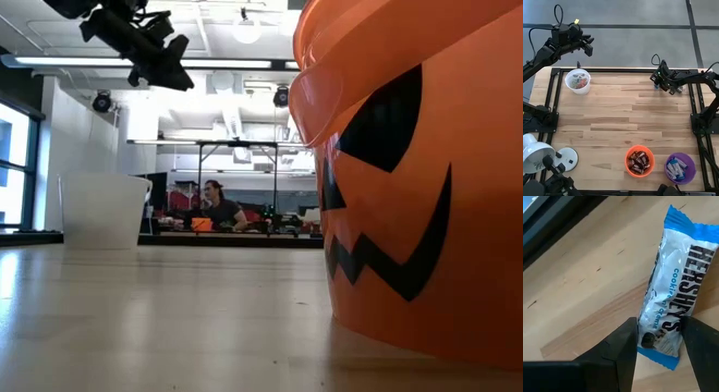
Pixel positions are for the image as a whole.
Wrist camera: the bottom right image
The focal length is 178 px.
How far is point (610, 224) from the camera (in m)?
0.107
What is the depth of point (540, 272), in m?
0.125
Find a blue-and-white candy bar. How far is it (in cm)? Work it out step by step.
Location: (680, 277)
Endpoints: (646, 356), (696, 223)
Size in pixels = √((696 - 646)² + (356 - 223)²) = 142 px
Physical size ≈ 7.8 cm
Distance from the camera = focal length × physical size / size in pixels = 178 × 7.8 / 142 = 9.8 cm
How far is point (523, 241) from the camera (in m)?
0.127
